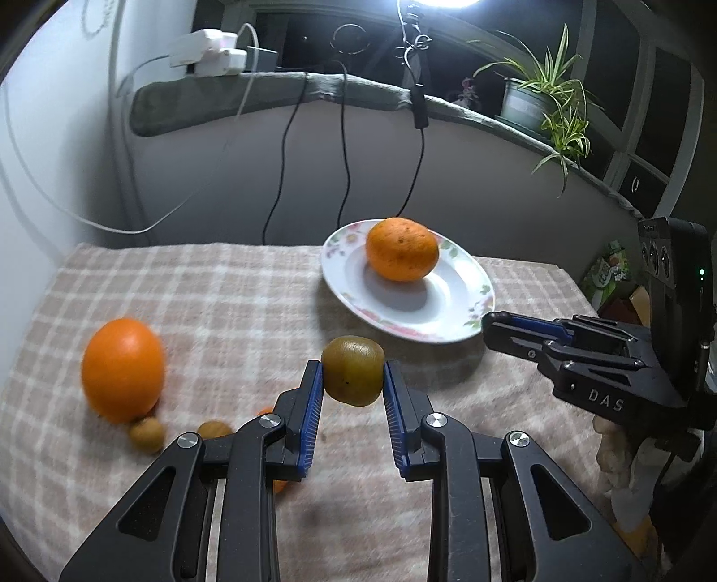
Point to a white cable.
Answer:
(142,231)

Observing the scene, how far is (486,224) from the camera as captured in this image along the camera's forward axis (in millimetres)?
484

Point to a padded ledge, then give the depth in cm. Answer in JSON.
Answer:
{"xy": [269, 99], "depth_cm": 29.0}

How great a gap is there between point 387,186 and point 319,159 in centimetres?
11.7

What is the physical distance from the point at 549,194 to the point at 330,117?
1.503 ft

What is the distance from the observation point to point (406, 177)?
40.4cm

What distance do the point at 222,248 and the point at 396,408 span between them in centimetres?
26.7

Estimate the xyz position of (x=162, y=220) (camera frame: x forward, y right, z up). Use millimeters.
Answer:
(390, -338, 137)

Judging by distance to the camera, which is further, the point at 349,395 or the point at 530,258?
the point at 530,258

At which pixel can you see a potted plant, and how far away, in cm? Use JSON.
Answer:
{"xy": [538, 99], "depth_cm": 33.4}

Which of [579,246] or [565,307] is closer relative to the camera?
[565,307]

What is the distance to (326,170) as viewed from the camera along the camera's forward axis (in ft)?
1.250

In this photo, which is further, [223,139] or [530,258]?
[530,258]

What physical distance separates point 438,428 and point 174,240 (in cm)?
51.7

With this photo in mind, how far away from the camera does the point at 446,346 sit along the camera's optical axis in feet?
0.790

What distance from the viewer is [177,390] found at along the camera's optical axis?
0.543ft

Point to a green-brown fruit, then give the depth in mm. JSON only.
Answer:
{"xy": [353, 370], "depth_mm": 112}

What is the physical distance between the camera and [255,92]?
0.916ft

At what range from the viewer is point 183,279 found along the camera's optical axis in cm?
23.9

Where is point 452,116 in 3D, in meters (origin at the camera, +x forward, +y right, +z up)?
(0.331, 0.149, 0.274)

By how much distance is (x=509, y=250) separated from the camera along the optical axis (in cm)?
53.8
